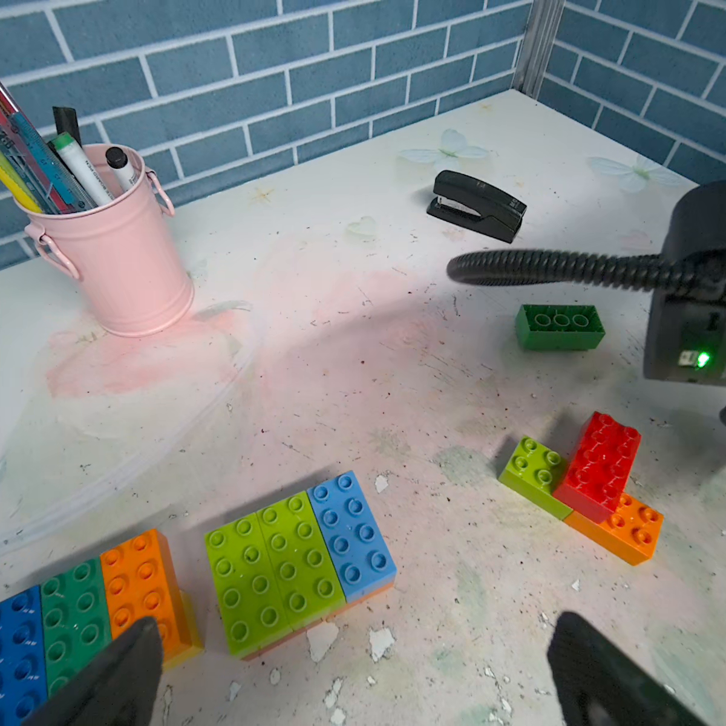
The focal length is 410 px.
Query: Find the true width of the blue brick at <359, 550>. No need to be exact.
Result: 0.03 meters
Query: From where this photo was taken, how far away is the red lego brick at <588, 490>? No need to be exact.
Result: 0.25 meters
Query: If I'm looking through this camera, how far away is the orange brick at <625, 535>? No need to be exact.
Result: 0.26 meters
